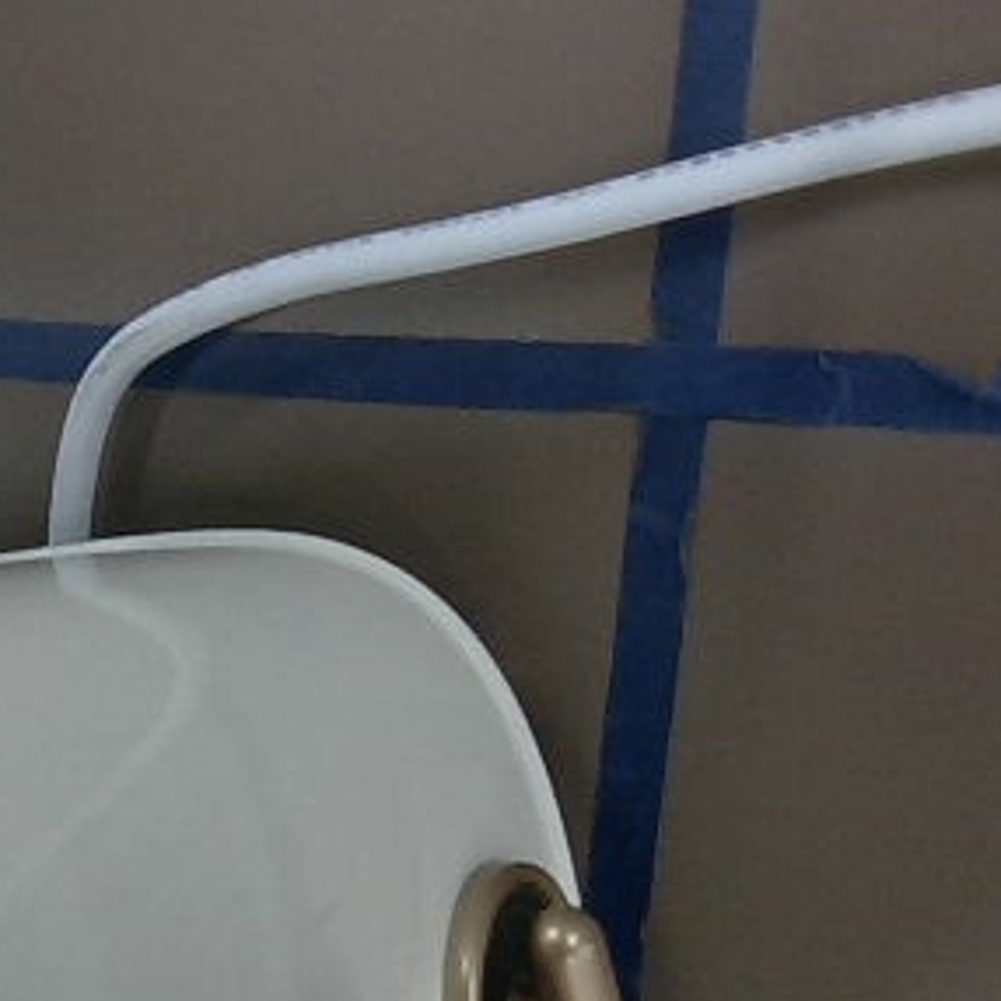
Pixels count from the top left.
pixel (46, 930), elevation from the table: 5 inches.
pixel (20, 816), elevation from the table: 5 inches.
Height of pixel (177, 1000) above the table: 4 inches.
